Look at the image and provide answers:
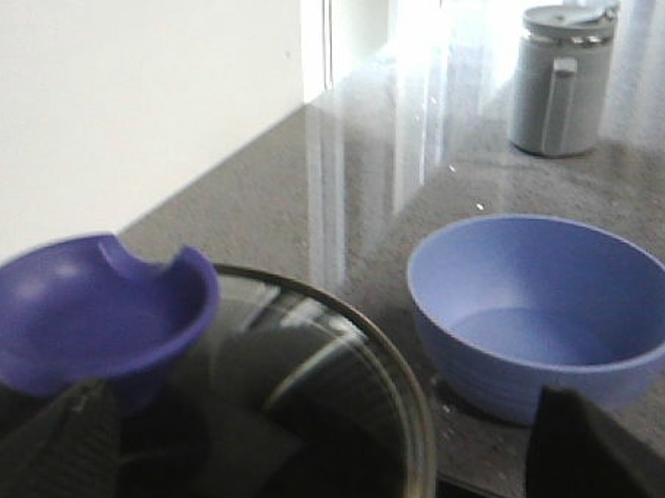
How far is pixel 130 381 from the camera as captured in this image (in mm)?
159

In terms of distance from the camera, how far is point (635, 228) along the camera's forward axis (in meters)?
0.570

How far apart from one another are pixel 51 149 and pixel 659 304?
15.21 inches

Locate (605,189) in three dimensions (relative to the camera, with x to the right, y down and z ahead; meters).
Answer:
(0.236, -0.052, 0.626)

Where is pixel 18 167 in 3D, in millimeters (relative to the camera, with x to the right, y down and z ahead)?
(-200, -52, 459)

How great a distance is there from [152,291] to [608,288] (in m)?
0.324

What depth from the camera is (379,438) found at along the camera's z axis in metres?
0.191

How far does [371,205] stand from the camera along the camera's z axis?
0.607 meters

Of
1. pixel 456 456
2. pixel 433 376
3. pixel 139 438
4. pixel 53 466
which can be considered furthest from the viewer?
pixel 433 376

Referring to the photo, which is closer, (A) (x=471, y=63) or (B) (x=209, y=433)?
(B) (x=209, y=433)

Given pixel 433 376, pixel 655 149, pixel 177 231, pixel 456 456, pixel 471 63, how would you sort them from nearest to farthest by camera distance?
pixel 456 456, pixel 433 376, pixel 177 231, pixel 655 149, pixel 471 63

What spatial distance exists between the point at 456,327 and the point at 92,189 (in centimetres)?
28.0

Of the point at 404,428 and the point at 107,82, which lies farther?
the point at 107,82

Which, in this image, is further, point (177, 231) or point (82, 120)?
point (177, 231)

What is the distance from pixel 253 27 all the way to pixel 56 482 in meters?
0.629

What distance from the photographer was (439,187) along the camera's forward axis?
0.633 meters

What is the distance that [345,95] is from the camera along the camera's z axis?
0.820 meters

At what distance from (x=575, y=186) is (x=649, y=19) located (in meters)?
0.587

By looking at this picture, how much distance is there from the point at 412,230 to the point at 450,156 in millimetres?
141

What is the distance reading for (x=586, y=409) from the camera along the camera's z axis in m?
0.100

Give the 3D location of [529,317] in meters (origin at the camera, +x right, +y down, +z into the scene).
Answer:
(0.124, 0.043, 0.456)

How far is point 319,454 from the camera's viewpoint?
18.4 centimetres

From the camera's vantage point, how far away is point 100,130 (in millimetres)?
518
